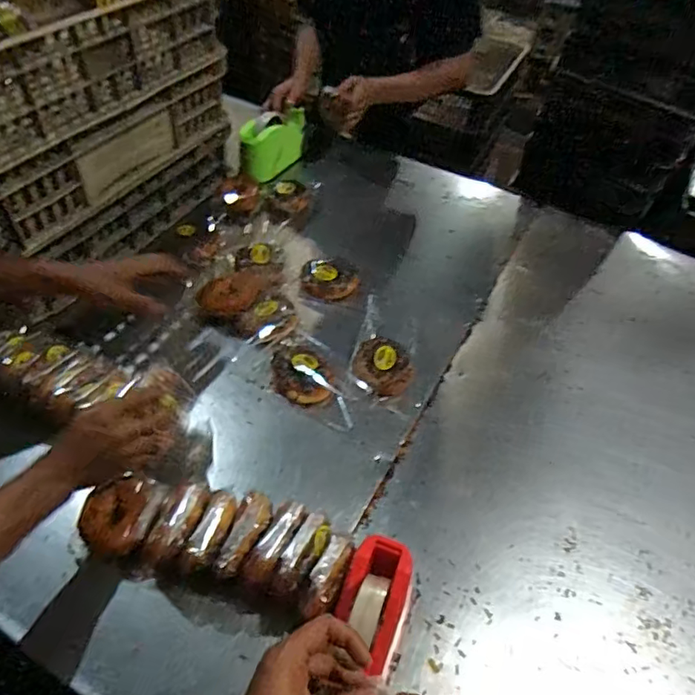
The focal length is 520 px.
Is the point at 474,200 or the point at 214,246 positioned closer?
the point at 214,246

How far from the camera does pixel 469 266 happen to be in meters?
1.04

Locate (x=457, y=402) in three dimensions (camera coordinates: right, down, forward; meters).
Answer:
(0.173, 0.087, 0.818)

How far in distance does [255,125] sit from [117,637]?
3.273 ft

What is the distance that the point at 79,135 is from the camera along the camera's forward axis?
774 millimetres

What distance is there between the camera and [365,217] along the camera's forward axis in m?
1.12

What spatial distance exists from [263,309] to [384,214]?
412mm

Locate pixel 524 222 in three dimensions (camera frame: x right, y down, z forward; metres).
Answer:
(0.396, -0.280, 1.166)

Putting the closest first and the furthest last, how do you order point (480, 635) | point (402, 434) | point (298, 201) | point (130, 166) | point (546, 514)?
point (480, 635) < point (546, 514) < point (402, 434) < point (130, 166) < point (298, 201)

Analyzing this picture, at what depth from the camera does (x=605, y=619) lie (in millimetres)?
619

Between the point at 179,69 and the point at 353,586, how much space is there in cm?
87.9

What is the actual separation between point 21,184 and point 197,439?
437mm

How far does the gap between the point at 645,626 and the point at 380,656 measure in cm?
33.2

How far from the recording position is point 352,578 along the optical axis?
0.55 meters

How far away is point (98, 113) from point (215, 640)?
29.51 inches

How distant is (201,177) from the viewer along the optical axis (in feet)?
3.52

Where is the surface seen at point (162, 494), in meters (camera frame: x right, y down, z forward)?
(-0.229, 0.181, 0.645)

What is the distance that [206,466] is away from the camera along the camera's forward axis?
708 millimetres

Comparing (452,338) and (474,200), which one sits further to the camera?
(474,200)

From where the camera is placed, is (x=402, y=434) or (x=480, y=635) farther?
(x=402, y=434)

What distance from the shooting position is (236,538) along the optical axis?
56.7cm

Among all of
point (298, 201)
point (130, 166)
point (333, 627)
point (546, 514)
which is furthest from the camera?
point (298, 201)
